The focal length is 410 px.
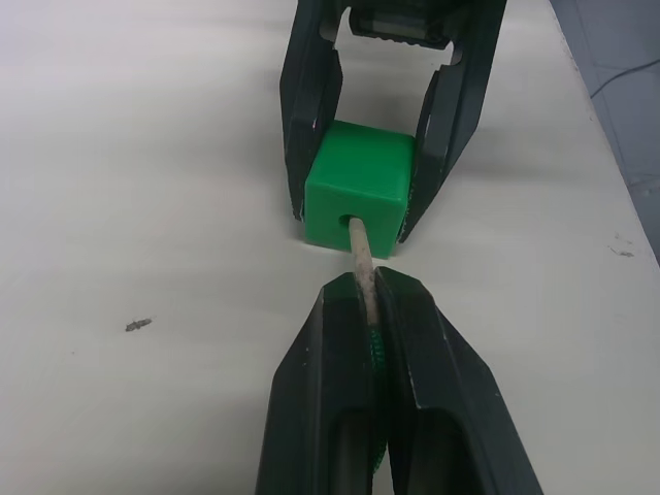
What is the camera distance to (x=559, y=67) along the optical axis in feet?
0.623

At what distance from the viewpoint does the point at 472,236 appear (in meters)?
0.135

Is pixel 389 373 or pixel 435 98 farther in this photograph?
pixel 435 98

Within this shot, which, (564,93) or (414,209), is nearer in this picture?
(414,209)

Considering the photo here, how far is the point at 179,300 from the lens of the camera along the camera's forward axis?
0.404 feet

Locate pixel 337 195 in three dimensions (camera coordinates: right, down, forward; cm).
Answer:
(0.2, -1.4, 11.1)

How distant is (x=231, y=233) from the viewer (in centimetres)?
13.5

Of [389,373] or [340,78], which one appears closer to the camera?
[389,373]

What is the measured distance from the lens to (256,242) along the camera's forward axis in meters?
0.134

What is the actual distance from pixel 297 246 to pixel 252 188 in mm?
30

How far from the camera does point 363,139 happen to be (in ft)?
0.398

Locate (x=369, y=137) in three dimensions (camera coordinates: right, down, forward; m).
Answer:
(0.012, -0.033, 0.122)

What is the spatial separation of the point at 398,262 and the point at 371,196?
1.15 inches

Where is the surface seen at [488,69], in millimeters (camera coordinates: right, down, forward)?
(45, -51, 115)

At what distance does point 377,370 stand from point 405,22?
0.119 metres

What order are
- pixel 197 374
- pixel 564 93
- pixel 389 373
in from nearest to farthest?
pixel 389 373
pixel 197 374
pixel 564 93

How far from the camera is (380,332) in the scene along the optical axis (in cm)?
7.7

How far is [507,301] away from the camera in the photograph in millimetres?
123

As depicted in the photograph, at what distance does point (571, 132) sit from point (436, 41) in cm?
7.1

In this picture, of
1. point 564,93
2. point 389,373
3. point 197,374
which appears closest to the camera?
point 389,373

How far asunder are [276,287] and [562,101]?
0.149 m

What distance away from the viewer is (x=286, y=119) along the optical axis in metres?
0.117

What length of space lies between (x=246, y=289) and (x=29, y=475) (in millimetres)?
70
